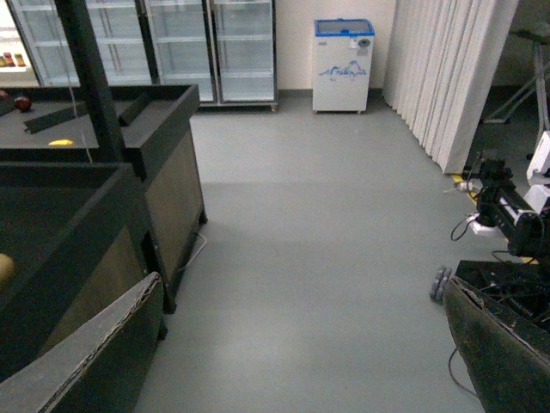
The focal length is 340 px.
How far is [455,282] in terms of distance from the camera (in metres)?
0.095

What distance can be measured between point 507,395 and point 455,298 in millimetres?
25

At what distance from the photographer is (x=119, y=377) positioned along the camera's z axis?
0.077m

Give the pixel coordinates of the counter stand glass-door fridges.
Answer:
(181,42)

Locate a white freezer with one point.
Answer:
(342, 64)

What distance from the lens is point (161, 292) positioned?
0.328ft

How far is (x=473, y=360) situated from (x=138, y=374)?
0.085 metres

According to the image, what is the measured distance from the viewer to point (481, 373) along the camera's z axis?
0.083 m

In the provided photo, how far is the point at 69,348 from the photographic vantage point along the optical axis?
6.9cm

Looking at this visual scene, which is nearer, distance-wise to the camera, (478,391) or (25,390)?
(25,390)

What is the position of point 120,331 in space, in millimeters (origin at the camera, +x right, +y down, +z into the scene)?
(-34, 27, 76)

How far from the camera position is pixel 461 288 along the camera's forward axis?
0.300ft

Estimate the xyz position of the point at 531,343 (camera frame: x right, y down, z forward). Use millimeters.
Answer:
(53, 28, 71)

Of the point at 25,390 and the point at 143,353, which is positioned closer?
the point at 25,390

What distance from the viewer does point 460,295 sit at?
92 mm

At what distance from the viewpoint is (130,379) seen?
8.2 cm
